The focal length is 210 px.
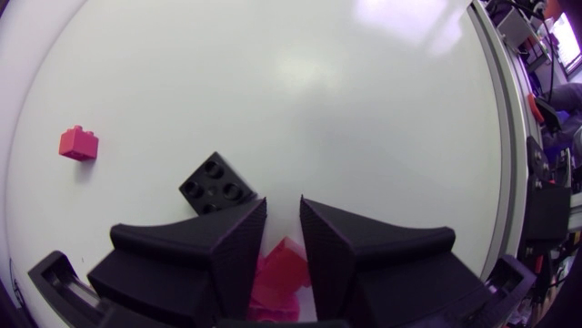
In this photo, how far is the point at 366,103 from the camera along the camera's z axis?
13.5 cm

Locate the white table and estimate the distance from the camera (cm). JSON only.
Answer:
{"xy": [382, 108], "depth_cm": 13.4}

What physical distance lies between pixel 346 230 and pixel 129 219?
0.15 meters

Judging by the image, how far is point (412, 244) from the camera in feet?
0.13

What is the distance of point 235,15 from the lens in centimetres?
16.0

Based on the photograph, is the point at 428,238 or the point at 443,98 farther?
the point at 443,98

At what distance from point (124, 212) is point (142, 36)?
177 mm

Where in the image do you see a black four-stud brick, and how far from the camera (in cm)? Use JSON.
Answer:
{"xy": [216, 185], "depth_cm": 10.3}

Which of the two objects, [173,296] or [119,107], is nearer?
[173,296]

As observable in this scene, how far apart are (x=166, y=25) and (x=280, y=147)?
0.577ft

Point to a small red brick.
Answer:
(78,144)

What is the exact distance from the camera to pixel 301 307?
0.10m

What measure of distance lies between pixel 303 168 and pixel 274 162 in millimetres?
18

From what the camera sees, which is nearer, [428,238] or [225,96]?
[428,238]

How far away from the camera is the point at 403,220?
11.5 cm

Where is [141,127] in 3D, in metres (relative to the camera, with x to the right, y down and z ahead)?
(-0.109, -0.016, 0.135)

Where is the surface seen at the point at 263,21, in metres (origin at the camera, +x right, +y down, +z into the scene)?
(-0.016, -0.111, 0.157)

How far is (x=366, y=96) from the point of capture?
0.14m

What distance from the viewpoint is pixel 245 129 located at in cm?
13.2

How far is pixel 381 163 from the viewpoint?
12.5 cm
